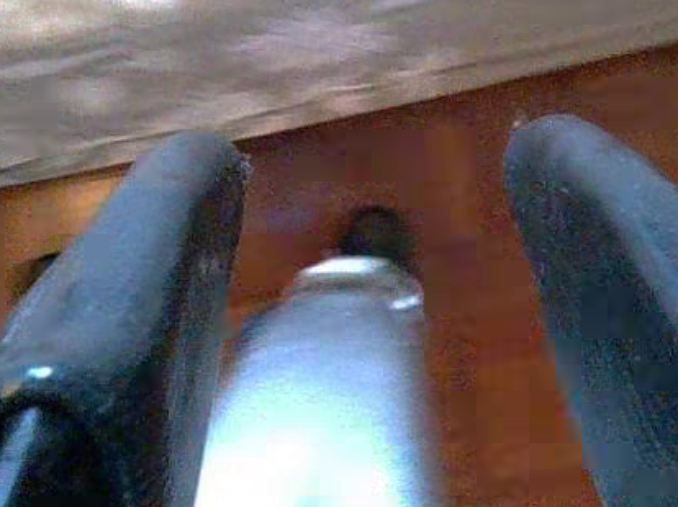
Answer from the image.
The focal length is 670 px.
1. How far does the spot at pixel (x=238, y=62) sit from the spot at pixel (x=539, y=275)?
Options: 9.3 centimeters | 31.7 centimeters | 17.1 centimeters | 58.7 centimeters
31.7 centimeters
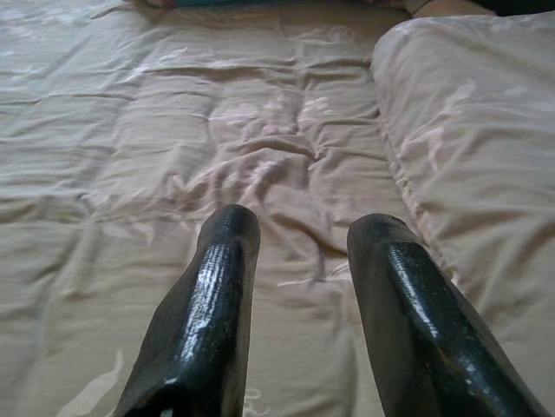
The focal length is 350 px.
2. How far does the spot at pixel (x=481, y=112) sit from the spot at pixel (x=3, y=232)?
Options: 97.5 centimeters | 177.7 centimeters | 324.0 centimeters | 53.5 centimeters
53.5 centimeters
